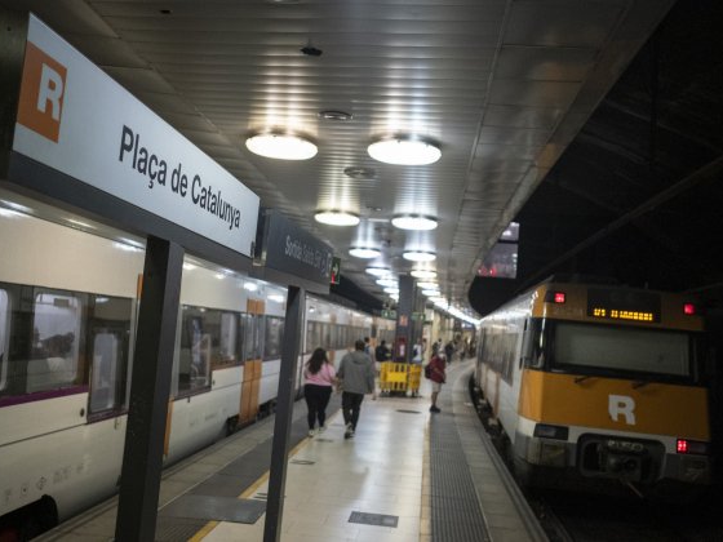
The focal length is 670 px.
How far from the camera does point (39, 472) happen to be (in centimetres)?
495

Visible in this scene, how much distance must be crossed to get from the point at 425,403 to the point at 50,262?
14220 mm

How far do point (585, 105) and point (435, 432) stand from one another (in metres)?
8.06

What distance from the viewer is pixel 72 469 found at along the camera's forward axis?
545 cm

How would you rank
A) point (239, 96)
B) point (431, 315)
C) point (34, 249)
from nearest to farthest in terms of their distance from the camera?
point (34, 249), point (239, 96), point (431, 315)

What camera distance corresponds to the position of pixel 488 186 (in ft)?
30.3

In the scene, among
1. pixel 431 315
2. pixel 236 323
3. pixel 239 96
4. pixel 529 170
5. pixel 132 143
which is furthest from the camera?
pixel 431 315

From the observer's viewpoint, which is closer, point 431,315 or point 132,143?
point 132,143

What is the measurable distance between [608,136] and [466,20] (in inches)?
411

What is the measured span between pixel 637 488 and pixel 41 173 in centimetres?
779

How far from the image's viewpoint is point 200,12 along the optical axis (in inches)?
177

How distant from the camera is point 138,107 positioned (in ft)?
7.23

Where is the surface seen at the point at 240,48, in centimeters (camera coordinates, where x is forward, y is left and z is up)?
(510, 92, 170)

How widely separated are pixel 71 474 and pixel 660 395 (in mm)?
5952

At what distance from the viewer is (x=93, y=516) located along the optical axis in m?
5.70

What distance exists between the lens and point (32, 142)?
1.64m

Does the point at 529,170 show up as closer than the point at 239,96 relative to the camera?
No

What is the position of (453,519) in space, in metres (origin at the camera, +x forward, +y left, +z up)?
(6.66, -0.92, -2.47)

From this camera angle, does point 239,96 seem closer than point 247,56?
No

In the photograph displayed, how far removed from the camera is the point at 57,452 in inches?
205

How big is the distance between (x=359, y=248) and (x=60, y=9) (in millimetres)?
12211

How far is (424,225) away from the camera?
1169 centimetres

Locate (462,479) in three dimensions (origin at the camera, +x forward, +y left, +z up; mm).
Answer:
(8523, -1289, -2654)
